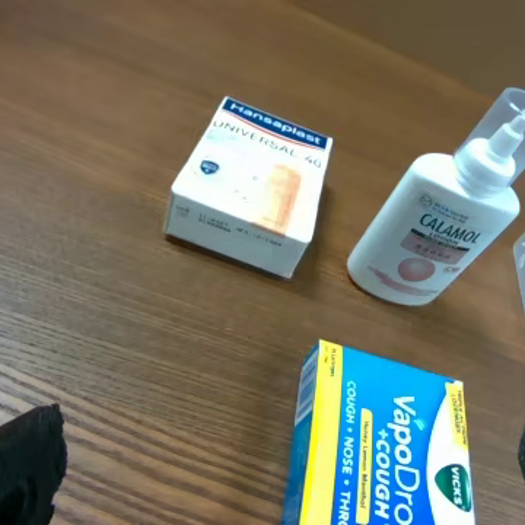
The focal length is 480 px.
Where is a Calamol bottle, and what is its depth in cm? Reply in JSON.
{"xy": [441, 219], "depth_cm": 24.4}
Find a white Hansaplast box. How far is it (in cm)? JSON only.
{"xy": [248, 185], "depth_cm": 26.8}
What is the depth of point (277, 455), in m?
0.22
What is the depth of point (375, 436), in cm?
20.8
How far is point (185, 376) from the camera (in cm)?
22.8
